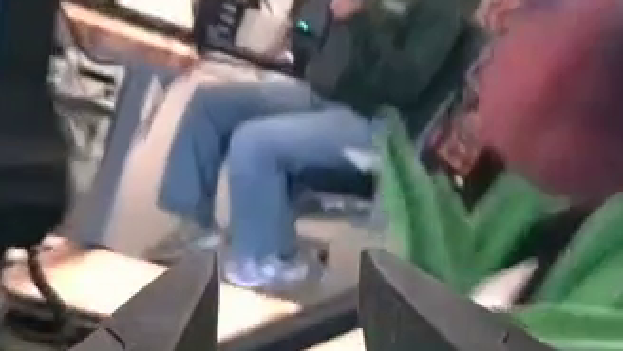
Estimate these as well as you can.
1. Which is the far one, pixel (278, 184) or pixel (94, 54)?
pixel (278, 184)
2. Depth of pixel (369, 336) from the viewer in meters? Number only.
0.10
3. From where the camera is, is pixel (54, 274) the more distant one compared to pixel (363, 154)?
No.
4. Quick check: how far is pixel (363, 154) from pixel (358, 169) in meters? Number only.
0.05
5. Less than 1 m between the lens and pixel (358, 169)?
No.
